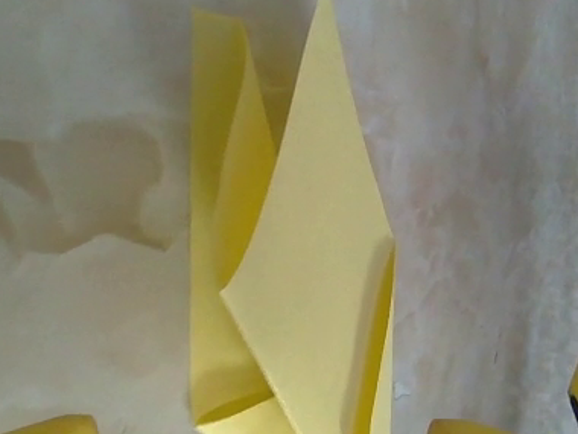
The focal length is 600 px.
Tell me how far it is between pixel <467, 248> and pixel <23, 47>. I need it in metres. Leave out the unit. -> 0.224
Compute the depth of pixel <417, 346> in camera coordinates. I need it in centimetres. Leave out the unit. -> 24.4
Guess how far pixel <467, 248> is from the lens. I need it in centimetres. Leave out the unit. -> 28.1
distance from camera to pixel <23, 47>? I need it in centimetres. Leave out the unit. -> 10.3
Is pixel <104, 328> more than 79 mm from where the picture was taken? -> yes
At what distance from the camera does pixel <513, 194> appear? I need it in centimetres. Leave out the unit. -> 33.0
